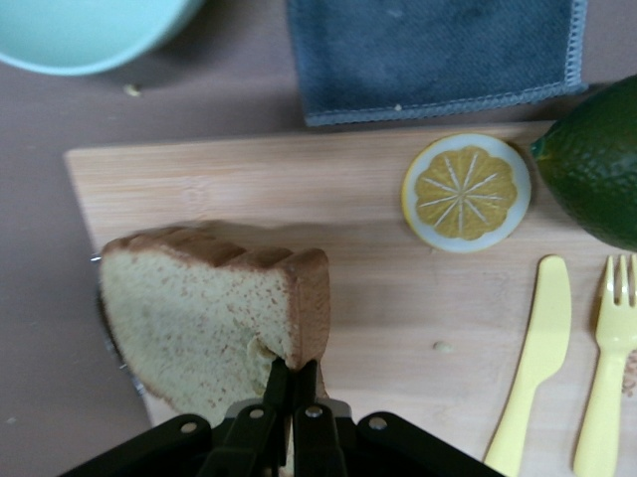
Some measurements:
To keep the part of the wooden cutting board at (x=430, y=327) in the shot while discarding one half, right or left, which half goes?
=> Left.
Is more or less of the wooden cutting board at (x=430, y=327) found on the photo's left half than on its right half?
=> Less.
